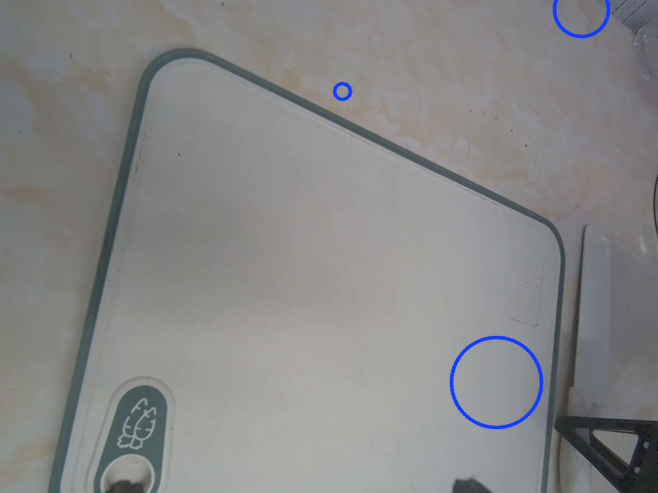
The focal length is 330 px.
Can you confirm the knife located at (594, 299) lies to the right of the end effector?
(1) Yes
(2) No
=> 1
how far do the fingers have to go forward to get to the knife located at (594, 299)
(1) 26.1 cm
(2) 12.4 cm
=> 1
